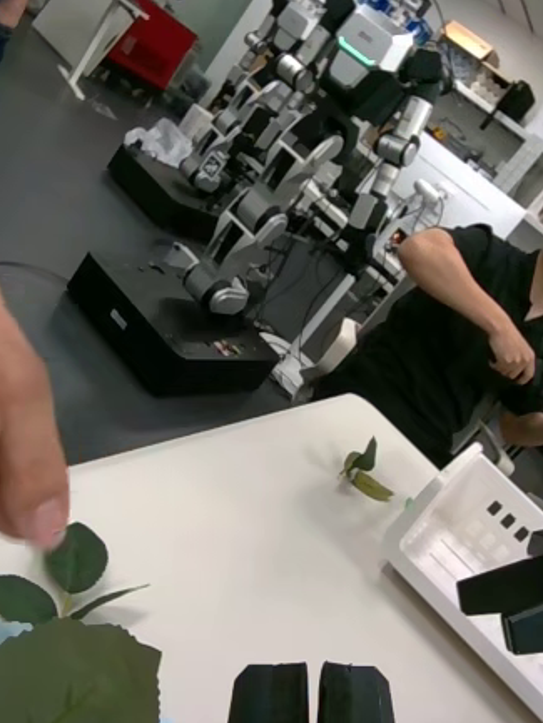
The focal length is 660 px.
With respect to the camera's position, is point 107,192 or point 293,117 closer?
point 293,117

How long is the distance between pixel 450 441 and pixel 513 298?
0.371 meters

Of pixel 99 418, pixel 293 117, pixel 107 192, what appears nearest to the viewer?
pixel 99 418

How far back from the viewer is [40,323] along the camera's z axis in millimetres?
2236

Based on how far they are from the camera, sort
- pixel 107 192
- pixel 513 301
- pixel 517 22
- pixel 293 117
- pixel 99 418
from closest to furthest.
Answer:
pixel 513 301
pixel 99 418
pixel 293 117
pixel 107 192
pixel 517 22

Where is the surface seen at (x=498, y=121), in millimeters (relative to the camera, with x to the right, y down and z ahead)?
(1980, -2105, 5566)

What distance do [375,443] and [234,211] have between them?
1634mm

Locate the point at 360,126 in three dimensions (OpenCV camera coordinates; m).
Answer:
(0.308, -0.821, 2.255)

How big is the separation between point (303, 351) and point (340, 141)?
3.675ft

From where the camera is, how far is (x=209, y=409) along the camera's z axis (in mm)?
2437

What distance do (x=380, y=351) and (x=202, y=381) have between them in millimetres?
957

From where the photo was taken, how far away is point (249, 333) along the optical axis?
2.749 m

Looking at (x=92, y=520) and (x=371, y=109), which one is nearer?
(x=92, y=520)

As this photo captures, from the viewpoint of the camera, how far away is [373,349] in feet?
5.165

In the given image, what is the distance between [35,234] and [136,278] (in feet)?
1.805

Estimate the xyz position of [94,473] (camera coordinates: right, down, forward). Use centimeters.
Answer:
(-14.8, 9.4, 56.0)

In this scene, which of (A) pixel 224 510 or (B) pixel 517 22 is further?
(B) pixel 517 22

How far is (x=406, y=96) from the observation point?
2105 mm

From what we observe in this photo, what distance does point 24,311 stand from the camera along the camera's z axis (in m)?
2.239

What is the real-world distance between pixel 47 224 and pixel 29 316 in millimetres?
768

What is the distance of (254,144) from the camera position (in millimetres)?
2350

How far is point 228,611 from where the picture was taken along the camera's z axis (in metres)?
0.526

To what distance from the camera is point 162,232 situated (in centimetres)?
353.2
